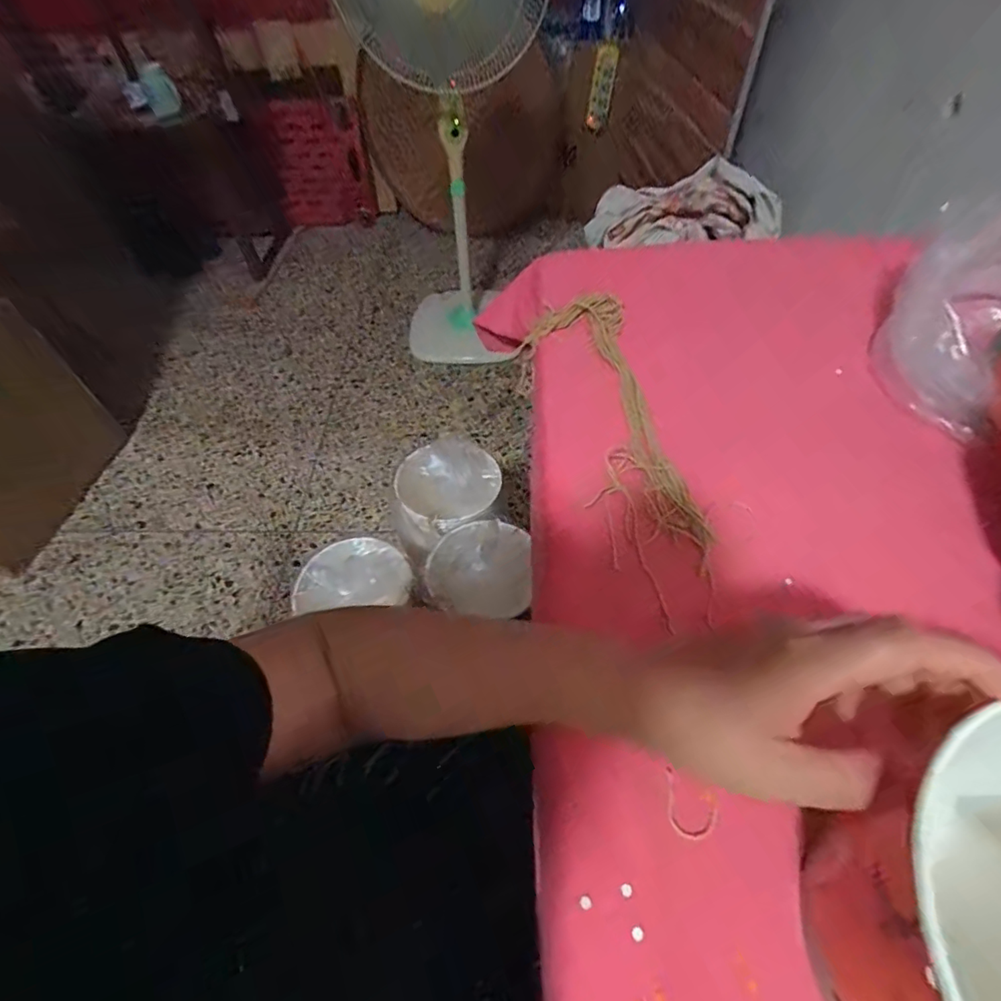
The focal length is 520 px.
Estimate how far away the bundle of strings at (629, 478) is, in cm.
43.8
